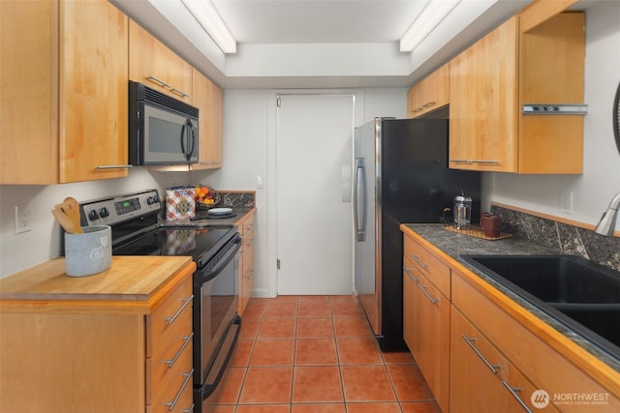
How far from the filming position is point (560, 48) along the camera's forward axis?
1686 mm

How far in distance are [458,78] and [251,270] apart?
8.01 ft

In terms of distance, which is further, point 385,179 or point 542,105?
point 385,179

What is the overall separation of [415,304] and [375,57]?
2141 millimetres

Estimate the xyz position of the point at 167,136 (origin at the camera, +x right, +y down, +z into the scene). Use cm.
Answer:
(-85, -41, 207)

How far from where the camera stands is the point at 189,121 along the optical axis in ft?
7.97

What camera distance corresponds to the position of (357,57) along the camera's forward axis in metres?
3.12

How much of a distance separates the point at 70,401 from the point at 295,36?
9.27ft

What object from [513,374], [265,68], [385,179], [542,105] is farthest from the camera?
[265,68]

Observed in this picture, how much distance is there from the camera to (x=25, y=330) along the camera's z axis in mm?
1172

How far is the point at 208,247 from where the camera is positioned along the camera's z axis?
190 centimetres

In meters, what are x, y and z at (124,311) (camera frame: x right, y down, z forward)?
(-0.62, 0.35, 1.16)

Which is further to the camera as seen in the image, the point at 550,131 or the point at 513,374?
the point at 550,131

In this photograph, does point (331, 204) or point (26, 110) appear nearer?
point (26, 110)

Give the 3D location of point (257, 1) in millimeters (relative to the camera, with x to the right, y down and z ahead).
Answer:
(-350, -1363, 2316)

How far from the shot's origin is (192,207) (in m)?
2.90

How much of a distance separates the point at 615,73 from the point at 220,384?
2627 mm

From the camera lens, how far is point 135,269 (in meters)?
1.43

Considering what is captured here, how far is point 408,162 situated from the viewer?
8.39 feet

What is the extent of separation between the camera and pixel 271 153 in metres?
3.67

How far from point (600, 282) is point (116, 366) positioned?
74.3 inches

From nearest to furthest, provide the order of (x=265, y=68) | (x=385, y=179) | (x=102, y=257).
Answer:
1. (x=102, y=257)
2. (x=385, y=179)
3. (x=265, y=68)

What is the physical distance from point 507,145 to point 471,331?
94cm
